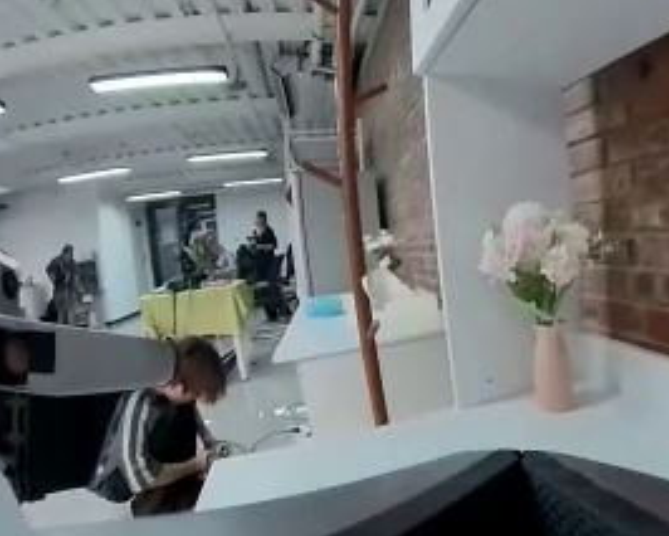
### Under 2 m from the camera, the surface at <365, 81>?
no

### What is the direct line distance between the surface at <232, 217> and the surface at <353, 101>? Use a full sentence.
The straight-line distance between the surface at <232, 217> and the surface at <353, 101> is 4.07 m.

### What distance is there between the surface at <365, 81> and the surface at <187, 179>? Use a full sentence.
The surface at <365, 81> and the surface at <187, 179> sit about 2.58 m from each other.

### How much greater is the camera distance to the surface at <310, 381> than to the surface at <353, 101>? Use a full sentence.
Along the viewing axis, the surface at <310, 381> lies beyond the surface at <353, 101> by 0.31 m.

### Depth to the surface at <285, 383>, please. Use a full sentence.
In this image, the depth of the surface at <285, 383> is roughly 3.33 m.

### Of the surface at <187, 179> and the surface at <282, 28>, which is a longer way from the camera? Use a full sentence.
Of the pair the surface at <187, 179> and the surface at <282, 28>, the one farther out is the surface at <187, 179>.

